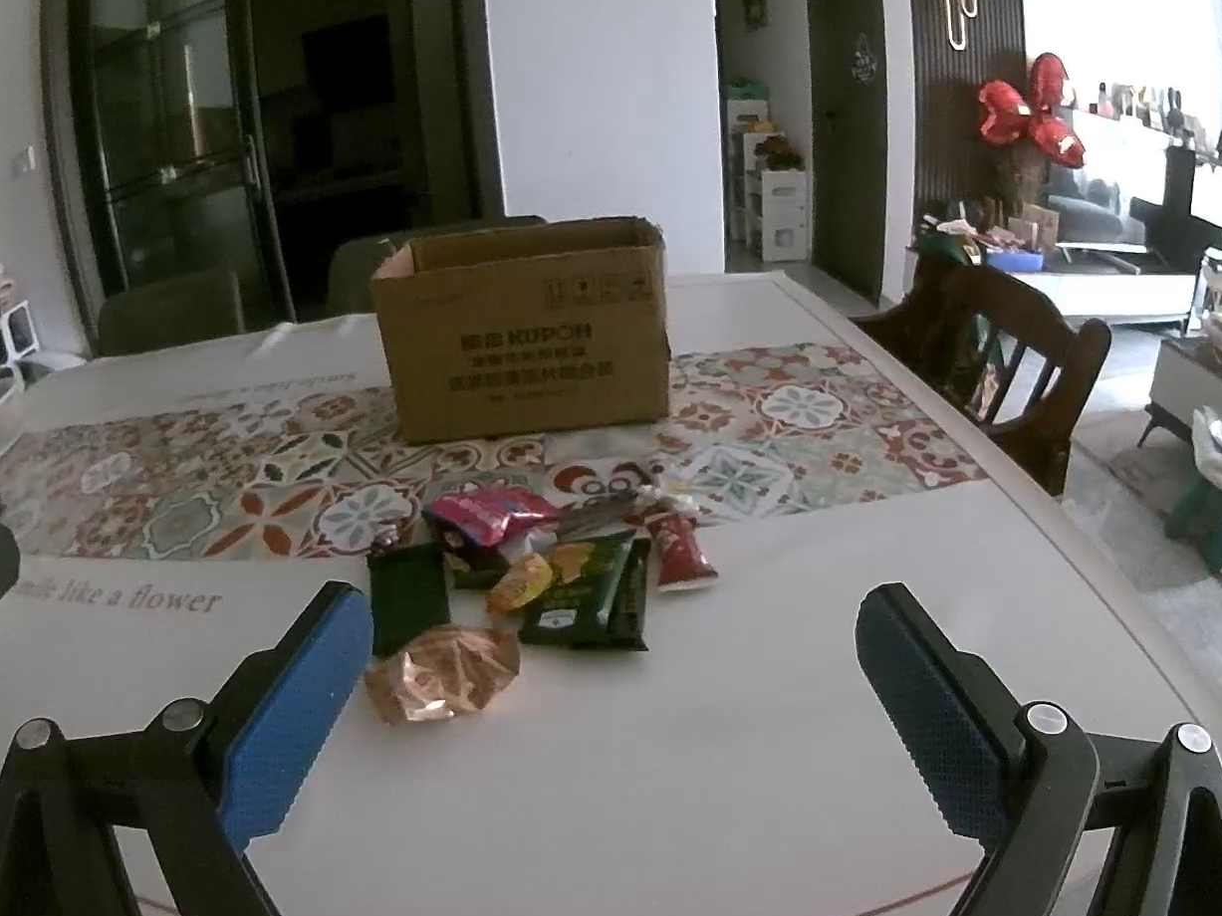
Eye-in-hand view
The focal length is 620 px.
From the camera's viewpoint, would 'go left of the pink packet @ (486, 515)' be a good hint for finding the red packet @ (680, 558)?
no
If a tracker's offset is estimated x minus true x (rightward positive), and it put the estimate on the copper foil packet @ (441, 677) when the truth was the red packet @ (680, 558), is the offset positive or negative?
negative
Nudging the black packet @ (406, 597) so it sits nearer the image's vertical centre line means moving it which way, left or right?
right
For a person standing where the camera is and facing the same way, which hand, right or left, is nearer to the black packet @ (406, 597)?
left
